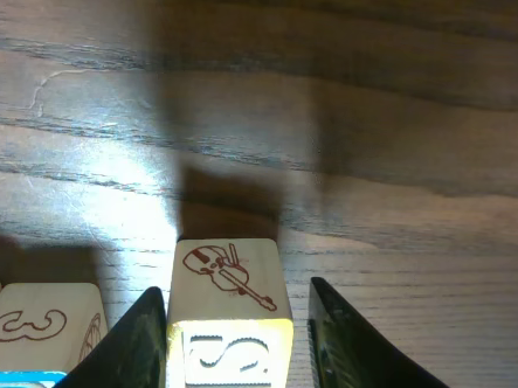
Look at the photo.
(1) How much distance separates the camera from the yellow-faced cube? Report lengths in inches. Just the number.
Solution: 3.5
